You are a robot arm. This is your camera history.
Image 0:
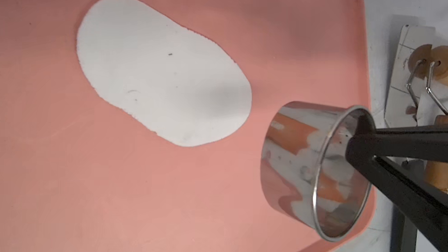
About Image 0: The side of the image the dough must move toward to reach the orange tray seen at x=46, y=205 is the left.
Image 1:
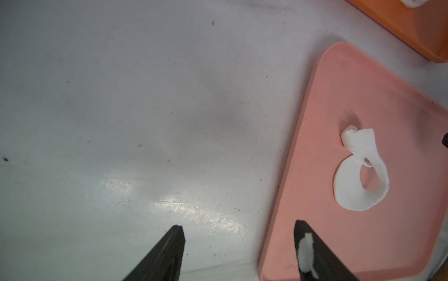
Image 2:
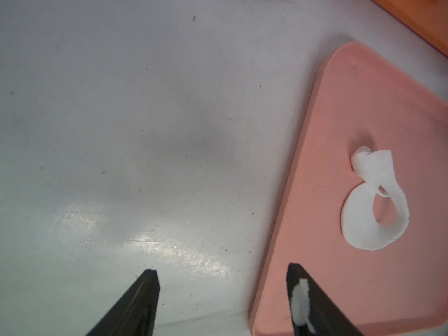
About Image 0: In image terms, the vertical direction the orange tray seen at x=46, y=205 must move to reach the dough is up.
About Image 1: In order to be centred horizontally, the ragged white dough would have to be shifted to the left.
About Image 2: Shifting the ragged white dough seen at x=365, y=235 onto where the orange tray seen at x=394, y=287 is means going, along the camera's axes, 3.2in right, 3.3in down and 2.0in forward.
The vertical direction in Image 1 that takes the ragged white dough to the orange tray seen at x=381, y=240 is down.
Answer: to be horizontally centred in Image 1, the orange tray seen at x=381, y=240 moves left.
